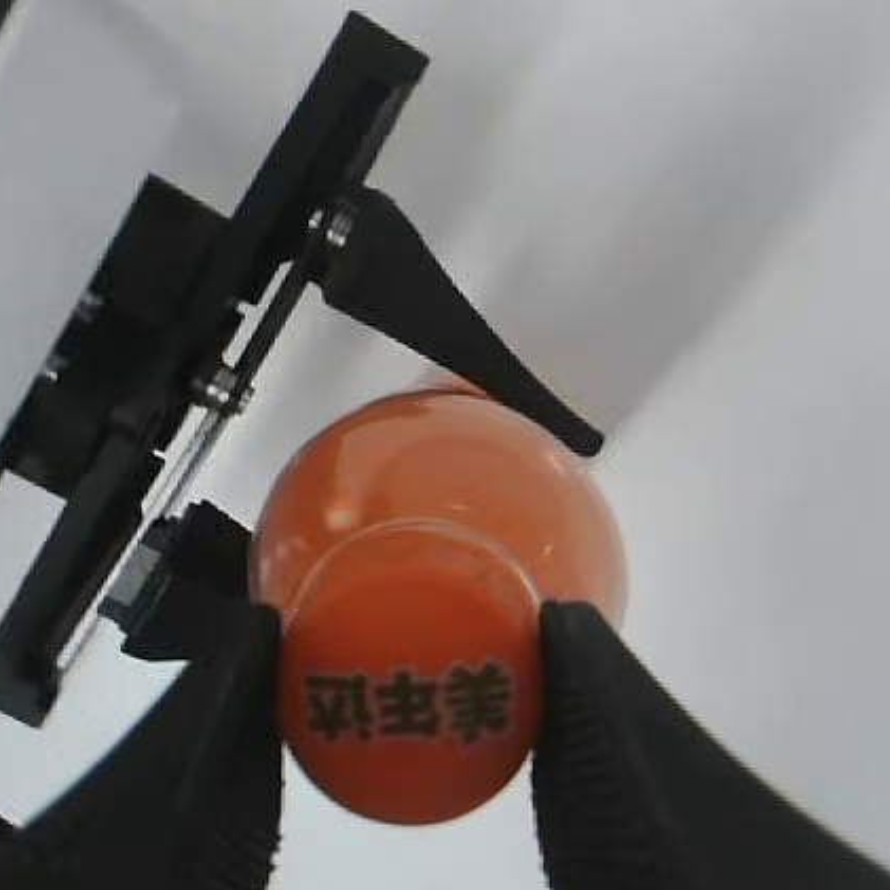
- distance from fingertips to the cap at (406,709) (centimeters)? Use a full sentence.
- The separation between the fingertips and the cap at (406,709) measures 1.0 centimeters.
